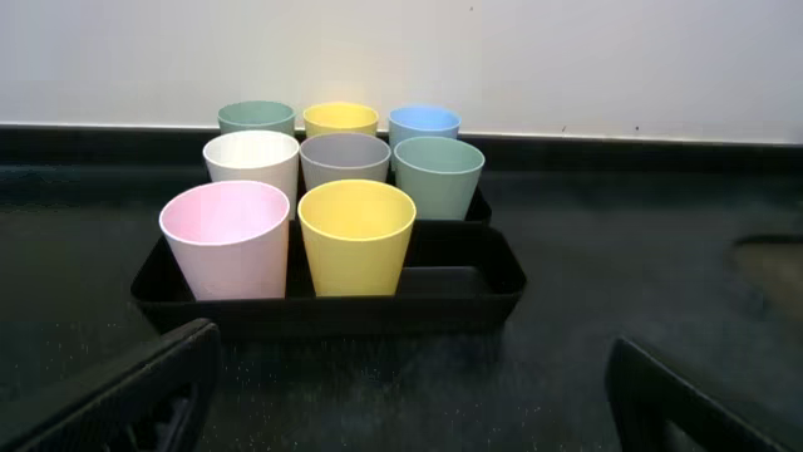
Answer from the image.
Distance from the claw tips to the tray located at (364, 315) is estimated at 7 in.
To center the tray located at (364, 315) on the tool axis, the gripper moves 1 in left and 4 in down.
